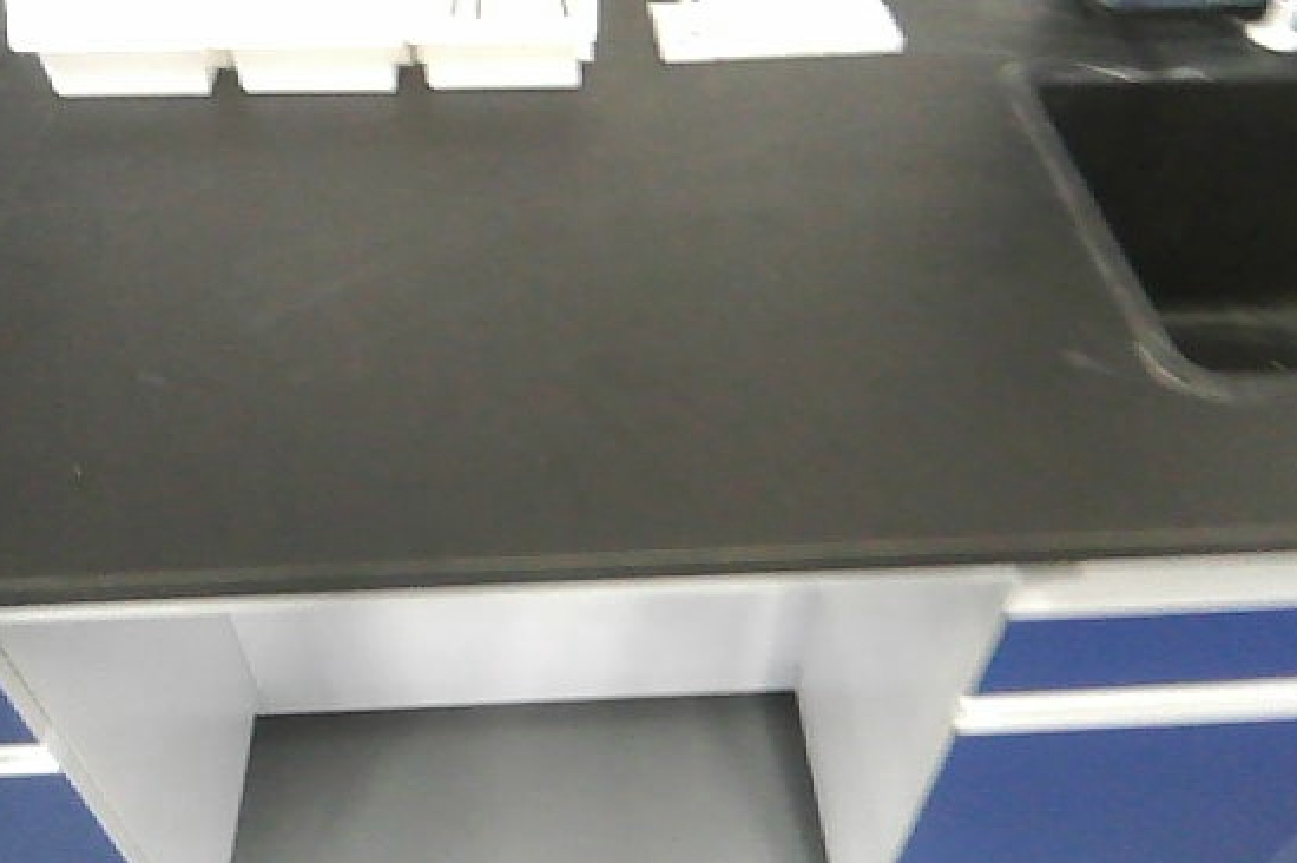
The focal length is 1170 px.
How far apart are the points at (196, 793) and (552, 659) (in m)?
0.420
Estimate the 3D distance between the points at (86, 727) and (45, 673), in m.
0.084
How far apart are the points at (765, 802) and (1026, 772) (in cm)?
52.6
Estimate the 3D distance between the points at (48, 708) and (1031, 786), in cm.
75.3
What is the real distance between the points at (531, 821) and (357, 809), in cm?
21.4
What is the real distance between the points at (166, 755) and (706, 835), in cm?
63.0
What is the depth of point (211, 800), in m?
1.203
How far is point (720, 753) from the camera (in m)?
1.459
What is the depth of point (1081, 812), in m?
0.983
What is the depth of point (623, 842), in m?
1.387
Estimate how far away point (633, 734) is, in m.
1.493
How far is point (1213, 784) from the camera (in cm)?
96.1
